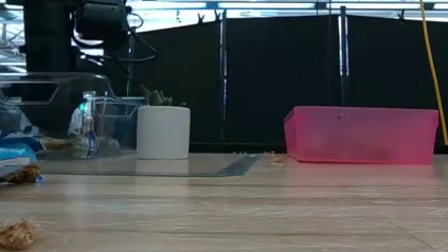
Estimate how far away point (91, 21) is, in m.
0.50
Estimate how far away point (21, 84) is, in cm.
50.6
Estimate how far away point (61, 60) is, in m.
0.48
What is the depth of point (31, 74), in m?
0.46
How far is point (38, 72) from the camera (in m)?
0.45
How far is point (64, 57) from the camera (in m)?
0.48
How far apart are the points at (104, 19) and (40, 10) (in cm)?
7.8
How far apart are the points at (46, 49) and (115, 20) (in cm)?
10.2
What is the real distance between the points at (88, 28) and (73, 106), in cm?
11.4
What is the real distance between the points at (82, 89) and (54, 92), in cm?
3.2
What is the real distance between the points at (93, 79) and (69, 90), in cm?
3.4
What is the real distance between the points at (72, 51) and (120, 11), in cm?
9.1
